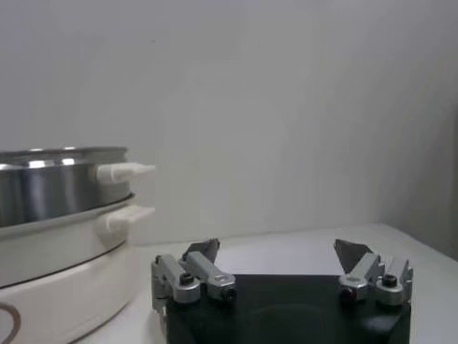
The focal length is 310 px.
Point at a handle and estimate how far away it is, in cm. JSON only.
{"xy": [113, 173], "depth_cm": 37.0}
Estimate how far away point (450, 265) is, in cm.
49.2
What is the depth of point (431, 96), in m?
0.735
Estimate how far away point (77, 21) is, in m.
0.665
